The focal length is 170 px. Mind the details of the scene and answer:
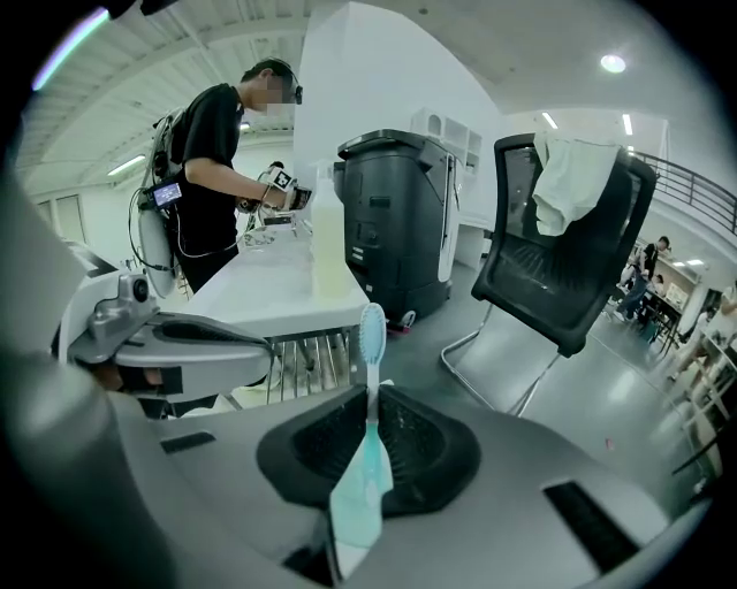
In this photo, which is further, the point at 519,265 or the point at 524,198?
the point at 519,265

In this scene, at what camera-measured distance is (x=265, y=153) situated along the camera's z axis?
2600 millimetres

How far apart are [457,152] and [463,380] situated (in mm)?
2347

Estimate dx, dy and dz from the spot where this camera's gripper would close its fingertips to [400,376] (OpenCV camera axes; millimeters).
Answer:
(125, 312, 640)

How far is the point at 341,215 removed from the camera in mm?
321

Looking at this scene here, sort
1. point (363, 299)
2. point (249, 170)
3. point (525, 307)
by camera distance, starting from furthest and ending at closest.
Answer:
point (249, 170) > point (525, 307) > point (363, 299)

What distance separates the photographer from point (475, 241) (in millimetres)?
2129

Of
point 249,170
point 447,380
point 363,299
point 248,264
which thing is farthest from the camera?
point 249,170

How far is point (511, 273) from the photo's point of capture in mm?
544

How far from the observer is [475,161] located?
1694 mm

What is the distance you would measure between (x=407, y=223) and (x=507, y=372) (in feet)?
3.128

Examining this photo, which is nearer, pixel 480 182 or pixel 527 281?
pixel 527 281

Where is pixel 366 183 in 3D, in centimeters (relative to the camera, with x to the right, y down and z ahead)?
(-3.6, -54.1, 73.5)

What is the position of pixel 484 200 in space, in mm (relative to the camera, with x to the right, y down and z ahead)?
(1551, -1368, 2019)

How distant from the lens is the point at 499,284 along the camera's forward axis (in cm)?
58.3

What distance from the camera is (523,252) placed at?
495 mm

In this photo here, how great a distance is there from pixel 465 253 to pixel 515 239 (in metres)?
2.007

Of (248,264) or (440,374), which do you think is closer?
(248,264)

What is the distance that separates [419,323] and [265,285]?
0.902m

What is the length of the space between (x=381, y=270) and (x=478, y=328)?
2.584 ft

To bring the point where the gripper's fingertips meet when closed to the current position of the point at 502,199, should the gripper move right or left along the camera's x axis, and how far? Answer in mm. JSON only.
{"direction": "right", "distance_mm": 457}

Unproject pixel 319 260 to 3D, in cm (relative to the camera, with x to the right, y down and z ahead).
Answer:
(-11.7, -7.8, 35.5)

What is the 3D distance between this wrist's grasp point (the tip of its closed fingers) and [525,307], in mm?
659

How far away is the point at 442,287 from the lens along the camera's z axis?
1.136 m

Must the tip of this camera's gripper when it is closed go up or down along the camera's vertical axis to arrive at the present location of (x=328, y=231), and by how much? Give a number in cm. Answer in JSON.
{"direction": "up", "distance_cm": 18.4}

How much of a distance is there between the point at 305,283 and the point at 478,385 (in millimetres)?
876

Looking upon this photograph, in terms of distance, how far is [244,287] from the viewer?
1.378 ft
